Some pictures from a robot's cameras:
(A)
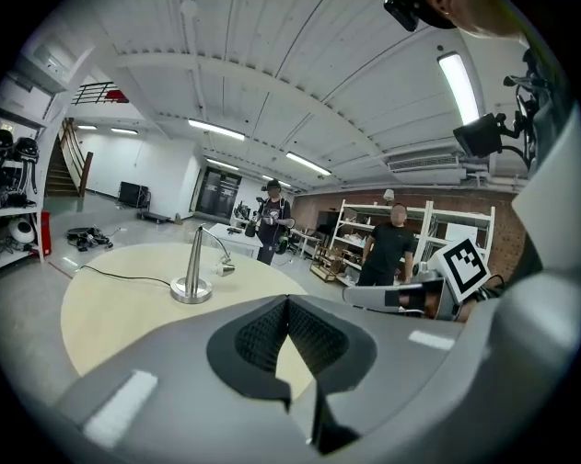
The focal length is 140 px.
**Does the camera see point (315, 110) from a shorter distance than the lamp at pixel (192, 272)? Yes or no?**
No.

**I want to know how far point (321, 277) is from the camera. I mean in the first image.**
Approximately 3.22 m.

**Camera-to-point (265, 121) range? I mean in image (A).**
Approximately 2.36 m.

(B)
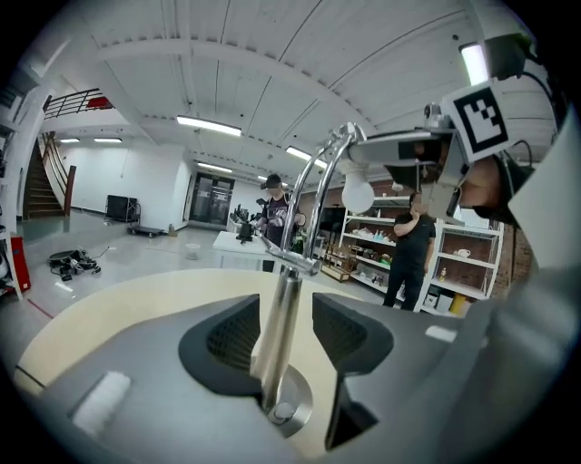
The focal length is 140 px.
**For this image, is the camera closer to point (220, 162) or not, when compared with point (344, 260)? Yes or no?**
No.

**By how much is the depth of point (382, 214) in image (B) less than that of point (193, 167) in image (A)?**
1.14 m.

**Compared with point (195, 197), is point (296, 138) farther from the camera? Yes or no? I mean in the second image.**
No.

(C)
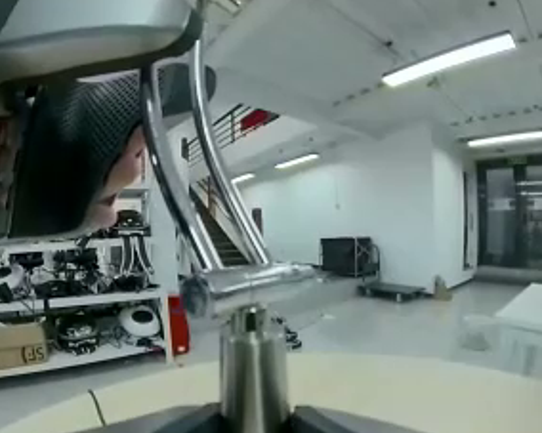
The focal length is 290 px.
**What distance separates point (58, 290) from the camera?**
Approximately 1.75 m.

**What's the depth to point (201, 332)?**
Approximately 2.82 m.

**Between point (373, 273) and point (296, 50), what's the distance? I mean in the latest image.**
Approximately 3.64 m.

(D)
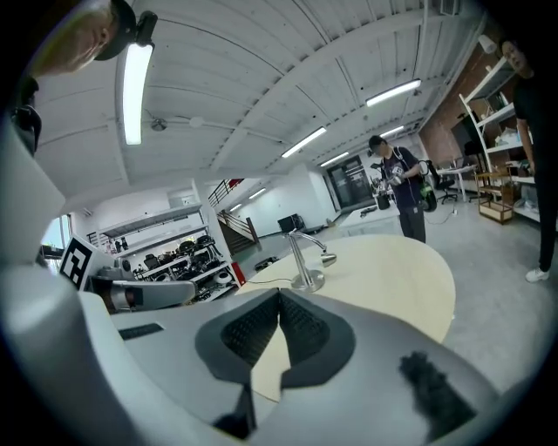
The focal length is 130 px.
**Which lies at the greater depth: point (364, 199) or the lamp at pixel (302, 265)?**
Point (364, 199).

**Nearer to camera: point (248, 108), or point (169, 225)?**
Point (248, 108).

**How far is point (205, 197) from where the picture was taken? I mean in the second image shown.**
Approximately 4.76 m.

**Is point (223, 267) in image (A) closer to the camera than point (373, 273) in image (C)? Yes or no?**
Yes.

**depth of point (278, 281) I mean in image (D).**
Approximately 0.70 m.

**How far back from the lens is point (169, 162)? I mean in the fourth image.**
Approximately 2.04 m.

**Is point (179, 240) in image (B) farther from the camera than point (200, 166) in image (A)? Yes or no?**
No.

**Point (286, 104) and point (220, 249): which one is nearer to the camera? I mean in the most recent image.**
Point (286, 104).

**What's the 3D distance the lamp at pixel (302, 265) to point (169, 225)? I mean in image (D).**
Approximately 8.98 m.

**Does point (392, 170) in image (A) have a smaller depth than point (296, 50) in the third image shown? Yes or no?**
Yes.

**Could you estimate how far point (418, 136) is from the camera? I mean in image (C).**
Approximately 4.37 m.

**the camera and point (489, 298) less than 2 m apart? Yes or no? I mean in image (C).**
No.

